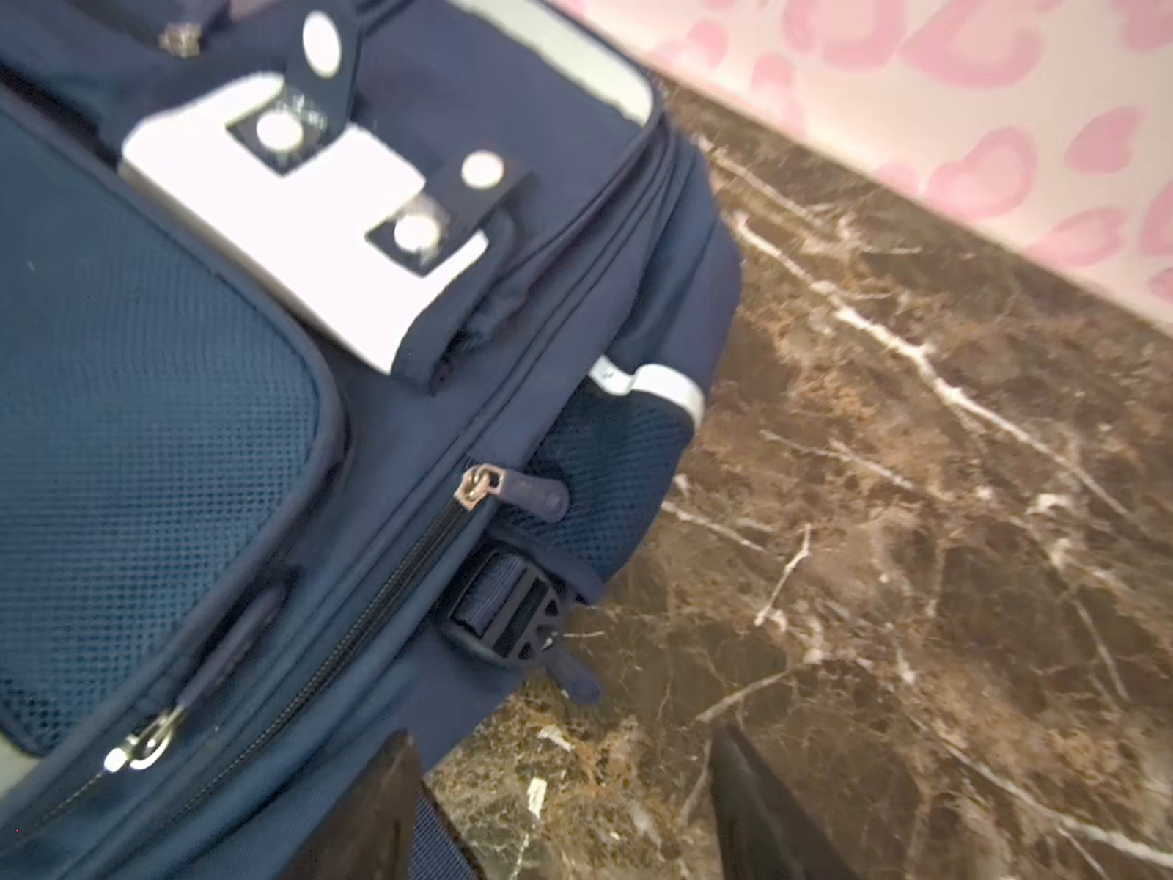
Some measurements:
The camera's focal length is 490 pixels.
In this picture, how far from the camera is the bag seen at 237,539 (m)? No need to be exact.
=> Roughly 0.11 m
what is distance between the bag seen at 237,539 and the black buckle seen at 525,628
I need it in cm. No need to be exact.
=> Roughly 9 cm
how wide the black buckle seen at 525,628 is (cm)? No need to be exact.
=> Roughly 4 cm
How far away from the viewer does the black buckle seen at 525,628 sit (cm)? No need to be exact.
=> Roughly 16 cm
